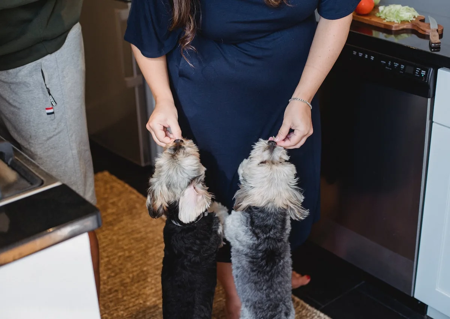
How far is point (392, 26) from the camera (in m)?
1.800
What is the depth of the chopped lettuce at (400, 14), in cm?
185.9
